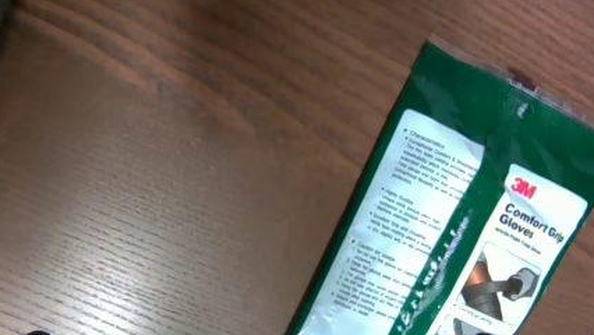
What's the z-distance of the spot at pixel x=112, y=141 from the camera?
About 0.235 meters from the camera.
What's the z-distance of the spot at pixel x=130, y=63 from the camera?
About 0.234 meters from the camera.
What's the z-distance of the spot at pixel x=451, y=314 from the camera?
About 0.264 meters from the camera.
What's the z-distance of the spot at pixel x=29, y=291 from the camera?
About 0.230 meters from the camera.
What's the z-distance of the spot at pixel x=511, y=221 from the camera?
About 0.267 meters from the camera.
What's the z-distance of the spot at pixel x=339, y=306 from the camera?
About 0.255 meters from the camera.
